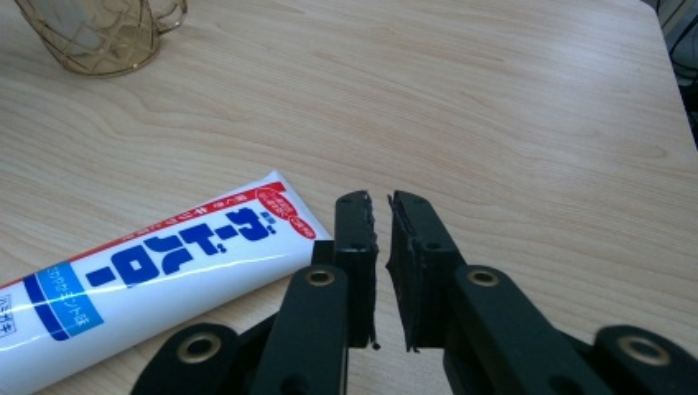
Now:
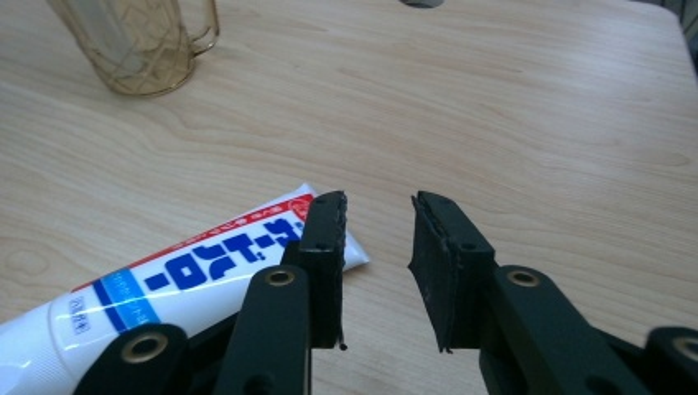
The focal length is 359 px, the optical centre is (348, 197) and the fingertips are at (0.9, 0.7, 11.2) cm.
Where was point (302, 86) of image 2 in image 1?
[275, 69]
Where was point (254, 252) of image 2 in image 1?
[214, 244]
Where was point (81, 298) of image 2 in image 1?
[8, 296]
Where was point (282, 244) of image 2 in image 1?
[245, 236]
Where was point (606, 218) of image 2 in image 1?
[585, 209]
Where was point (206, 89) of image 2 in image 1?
[171, 70]
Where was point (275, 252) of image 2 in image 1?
[236, 244]
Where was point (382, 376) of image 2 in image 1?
[353, 376]
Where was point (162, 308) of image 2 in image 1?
[104, 306]
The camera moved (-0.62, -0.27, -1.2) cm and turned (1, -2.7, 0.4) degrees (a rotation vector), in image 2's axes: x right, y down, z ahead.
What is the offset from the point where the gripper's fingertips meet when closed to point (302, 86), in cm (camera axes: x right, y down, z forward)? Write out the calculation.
Same point in image 1: (275, 69)
Lens distortion: small
With the camera's turn undone = (275, 69) rotated by (-1, 2.7, -0.4) degrees = (292, 78)
Disparity in x = 292 - 302 = -10 px
Pixels from centre = 292 - 348 = -56 px
Depth = (focal length × move right - pixels from centre × move ahead) / disparity = (359 × (-0.62) - (-56) × (-1.2)) / (-10) = (-222.58 - 67.2) / (-10) = -289.78 / (-10) = 29.0 cm
Right of the camera = (x - centre x) × depth / focal length = (302 - 348) × 29.0 / 359 = -3.7 cm
Down from the camera = (y - centre y) × depth / focal length = (86 - 197) × 29.0 / 359 = -9.0 cm
From the fingertips = (right, down, depth) - fingertips = (-3.7, -9.0, 29.0) - (0.9, 0.7, 11.2) = (-4.6, -9.7, 17.8) cm
Would the fingertips close on that exact spot? no
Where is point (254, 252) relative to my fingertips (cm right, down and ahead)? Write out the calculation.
Same point in image 1: (214, 244)
Lens distortion: small
With the camera's turn undone = (214, 244) rotated by (-1, 2.7, -0.4) degrees = (233, 250)
Disparity in x = 233 - 254 = -21 px
Pixels from centre = 233 - 348 = -115 px
Depth = (focal length × move right - pixels from centre × move ahead) / disparity = (359 × (-0.62) - (-115) × (-1.2)) / (-21) = (-222.58 - 138) / (-21) = -360.58 / (-21) = 17.2 cm
Right of the camera = (x - centre x) × depth / focal length = (254 - 348) × 17.2 / 359 = -4.5 cm
Down from the camera = (y - centre y) × depth / focal length = (252 - 197) × 17.2 / 359 = 2.6 cm
From the fingertips = (right, down, depth) - fingertips = (-4.5, 2.6, 17.2) - (0.9, 0.7, 11.2) = (-5.4, 1.9, 6.0) cm
Would the fingertips close on that exact spot? no
